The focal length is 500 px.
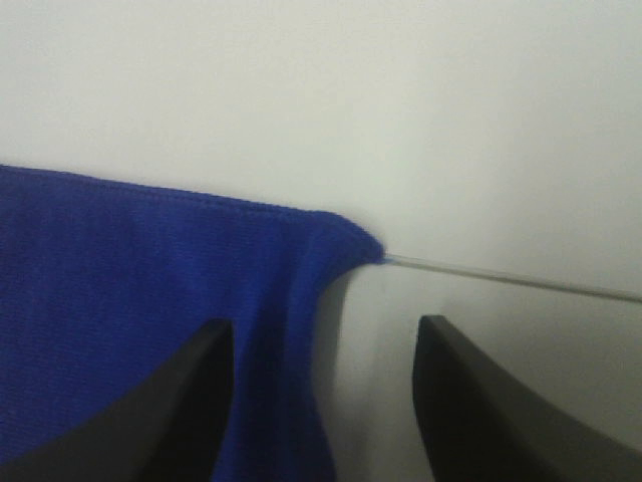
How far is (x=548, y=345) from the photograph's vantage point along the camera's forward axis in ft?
0.44

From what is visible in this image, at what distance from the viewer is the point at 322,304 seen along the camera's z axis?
143 millimetres

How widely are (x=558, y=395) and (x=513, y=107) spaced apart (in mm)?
85

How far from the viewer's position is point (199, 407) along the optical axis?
92 mm

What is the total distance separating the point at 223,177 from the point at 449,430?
10.1cm

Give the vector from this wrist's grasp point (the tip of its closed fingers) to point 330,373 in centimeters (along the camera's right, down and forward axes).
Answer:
(0.2, 0.9, 1.6)

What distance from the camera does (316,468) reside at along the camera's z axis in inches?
5.09

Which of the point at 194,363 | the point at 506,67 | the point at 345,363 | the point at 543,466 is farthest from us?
the point at 506,67

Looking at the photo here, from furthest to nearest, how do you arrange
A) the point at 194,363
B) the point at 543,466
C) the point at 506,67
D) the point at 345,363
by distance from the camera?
1. the point at 506,67
2. the point at 345,363
3. the point at 194,363
4. the point at 543,466

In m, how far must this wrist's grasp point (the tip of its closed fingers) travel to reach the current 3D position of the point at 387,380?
0.03

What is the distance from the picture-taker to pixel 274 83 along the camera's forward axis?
0.17m

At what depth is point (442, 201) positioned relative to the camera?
15.0 centimetres

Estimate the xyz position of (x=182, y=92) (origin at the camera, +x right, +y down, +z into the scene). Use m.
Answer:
(-0.048, -0.045, 0.174)

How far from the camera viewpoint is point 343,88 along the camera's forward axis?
0.17m

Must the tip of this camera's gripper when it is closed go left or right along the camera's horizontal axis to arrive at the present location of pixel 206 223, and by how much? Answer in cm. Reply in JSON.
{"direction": "left", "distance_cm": 3.5}

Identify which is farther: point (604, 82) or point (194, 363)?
point (604, 82)

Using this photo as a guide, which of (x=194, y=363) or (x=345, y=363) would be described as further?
(x=345, y=363)

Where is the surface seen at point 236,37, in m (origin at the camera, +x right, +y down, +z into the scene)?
(-0.030, -0.066, 0.179)

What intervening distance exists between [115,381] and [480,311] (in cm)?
10.3

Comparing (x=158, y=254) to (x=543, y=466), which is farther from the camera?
(x=158, y=254)

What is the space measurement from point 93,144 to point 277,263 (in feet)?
0.26

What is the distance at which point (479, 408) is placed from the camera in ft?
0.27

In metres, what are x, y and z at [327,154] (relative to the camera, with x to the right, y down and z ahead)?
(0.002, -0.022, 0.159)

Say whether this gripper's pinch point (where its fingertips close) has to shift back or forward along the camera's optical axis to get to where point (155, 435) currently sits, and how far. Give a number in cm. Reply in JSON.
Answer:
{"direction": "back", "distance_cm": 5.0}

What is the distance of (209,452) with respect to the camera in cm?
10.0

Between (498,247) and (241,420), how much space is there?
0.279 feet

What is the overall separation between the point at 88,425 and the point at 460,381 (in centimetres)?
6.1
